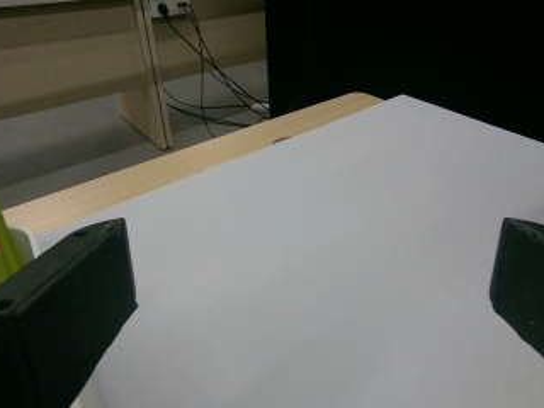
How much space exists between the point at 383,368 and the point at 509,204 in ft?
0.877

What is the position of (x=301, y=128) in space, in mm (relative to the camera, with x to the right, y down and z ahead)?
(47, -119, 581)

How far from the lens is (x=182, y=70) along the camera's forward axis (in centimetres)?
164.1

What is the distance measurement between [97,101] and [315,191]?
224.8 centimetres

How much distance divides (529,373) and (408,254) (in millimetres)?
126

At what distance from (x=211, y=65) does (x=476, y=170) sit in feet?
4.334

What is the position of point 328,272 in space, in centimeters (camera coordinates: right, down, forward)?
(5.0, 6.0, 31.9)

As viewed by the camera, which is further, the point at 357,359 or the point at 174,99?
the point at 174,99

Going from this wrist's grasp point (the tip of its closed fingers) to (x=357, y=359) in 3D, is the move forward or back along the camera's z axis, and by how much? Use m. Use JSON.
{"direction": "forward", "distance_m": 0.140}

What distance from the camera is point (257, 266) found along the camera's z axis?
12.76 inches

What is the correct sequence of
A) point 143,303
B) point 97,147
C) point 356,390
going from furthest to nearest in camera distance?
point 97,147 > point 143,303 > point 356,390

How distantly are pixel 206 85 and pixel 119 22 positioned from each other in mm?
985

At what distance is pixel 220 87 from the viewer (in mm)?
2376

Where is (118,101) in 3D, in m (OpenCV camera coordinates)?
(-0.837, -0.561, 2.029)

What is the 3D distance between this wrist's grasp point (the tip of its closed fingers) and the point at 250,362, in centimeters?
17.2

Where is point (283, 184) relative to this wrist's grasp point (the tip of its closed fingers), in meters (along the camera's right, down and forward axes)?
(0.000, -0.030, 0.316)

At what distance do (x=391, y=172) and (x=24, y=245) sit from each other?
1.258ft

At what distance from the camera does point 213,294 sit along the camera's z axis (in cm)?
29.7

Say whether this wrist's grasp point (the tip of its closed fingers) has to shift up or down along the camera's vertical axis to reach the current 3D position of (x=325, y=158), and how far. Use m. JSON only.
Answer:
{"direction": "up", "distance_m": 0.066}

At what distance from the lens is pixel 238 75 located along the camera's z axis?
8.058 ft

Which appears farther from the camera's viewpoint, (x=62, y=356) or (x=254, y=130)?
(x=254, y=130)

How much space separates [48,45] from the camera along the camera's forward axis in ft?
4.355

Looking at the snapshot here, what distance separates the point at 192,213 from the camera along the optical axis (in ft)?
1.259

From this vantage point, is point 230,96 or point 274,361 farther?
point 230,96

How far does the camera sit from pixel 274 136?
0.561 m

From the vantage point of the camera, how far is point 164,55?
5.123 feet

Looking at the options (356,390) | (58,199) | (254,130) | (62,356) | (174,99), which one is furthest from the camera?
(174,99)
